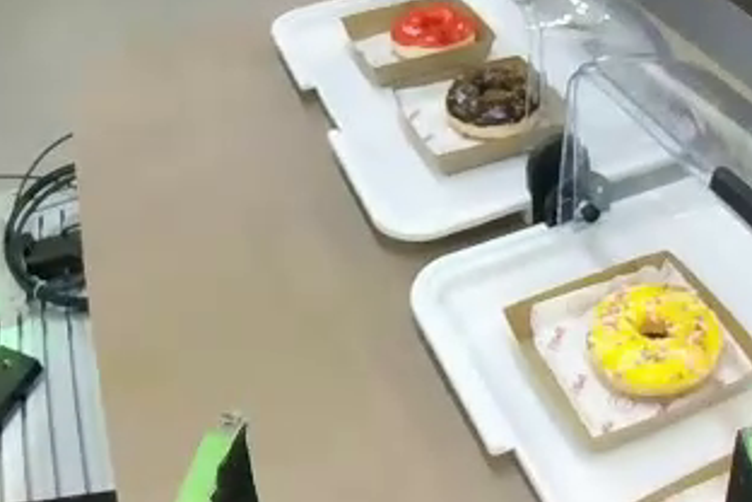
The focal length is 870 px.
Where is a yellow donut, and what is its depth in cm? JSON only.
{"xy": [654, 339], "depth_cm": 59.6}
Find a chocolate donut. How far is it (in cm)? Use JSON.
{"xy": [492, 100], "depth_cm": 83.0}
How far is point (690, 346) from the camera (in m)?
0.569
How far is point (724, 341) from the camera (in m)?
0.584
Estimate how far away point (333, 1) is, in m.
1.044
